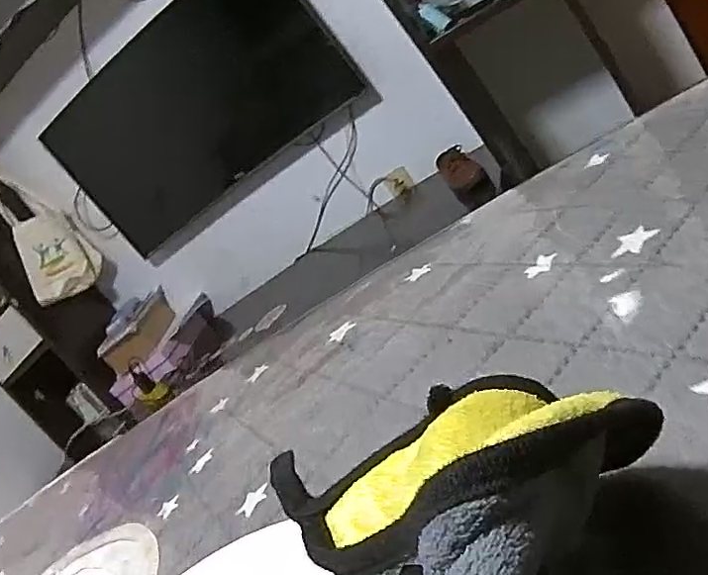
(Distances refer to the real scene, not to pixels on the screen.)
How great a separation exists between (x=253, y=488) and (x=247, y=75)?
2.050 m

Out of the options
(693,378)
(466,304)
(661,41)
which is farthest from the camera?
(661,41)

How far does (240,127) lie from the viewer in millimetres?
2355

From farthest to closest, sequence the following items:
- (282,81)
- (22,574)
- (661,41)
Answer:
(282,81)
(661,41)
(22,574)

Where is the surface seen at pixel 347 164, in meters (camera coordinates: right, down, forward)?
(-0.029, -0.398, 2.389)

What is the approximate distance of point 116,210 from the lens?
2.574m

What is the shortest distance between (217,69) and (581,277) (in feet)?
6.969

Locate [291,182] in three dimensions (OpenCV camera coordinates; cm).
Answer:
(-21.1, -35.0, 245.4)

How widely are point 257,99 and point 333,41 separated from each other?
11.93 inches

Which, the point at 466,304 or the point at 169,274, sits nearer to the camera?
the point at 466,304

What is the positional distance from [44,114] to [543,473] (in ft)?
8.934

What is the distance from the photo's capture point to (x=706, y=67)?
1.929m

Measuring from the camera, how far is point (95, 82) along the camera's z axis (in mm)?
2357

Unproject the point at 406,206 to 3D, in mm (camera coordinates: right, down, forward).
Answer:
(153, -245, 2220)

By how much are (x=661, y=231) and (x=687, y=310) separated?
7.5 cm

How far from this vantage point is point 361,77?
7.299 ft

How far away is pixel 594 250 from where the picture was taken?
1.174ft

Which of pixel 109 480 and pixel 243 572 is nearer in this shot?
pixel 243 572

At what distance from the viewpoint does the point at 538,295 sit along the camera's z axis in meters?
0.359

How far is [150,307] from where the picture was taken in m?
2.609

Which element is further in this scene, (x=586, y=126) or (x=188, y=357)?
(x=188, y=357)

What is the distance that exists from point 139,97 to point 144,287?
2.433 feet

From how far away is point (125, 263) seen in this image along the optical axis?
2.699 metres
